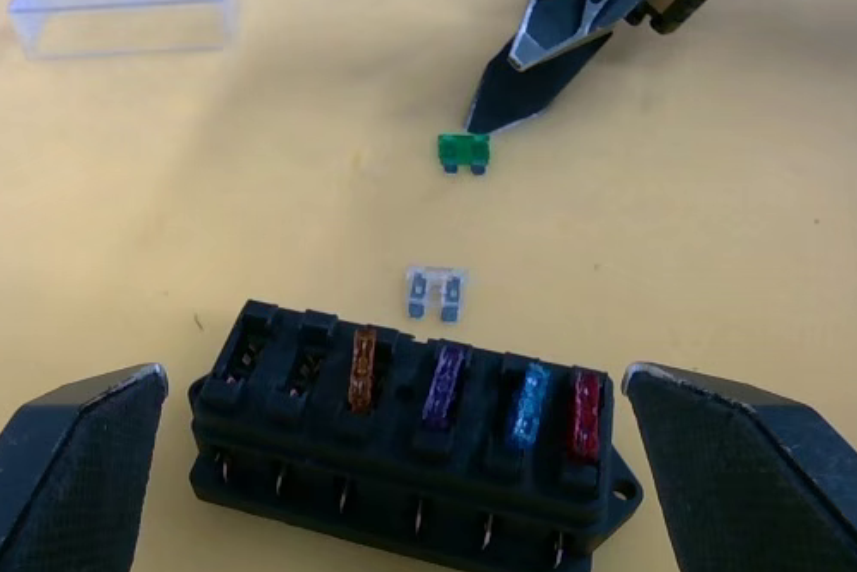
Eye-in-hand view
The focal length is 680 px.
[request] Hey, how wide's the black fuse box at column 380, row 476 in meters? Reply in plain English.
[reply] The real-world width of the black fuse box at column 380, row 476 is close to 0.046 metres.
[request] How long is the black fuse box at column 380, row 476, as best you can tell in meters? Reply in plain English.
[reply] The estimated length of the black fuse box at column 380, row 476 is 0.099 metres.
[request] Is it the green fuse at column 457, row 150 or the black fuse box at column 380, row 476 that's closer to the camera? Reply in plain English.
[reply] From the camera's viewpoint, the closer of the green fuse at column 457, row 150 and the black fuse box at column 380, row 476 is the black fuse box.
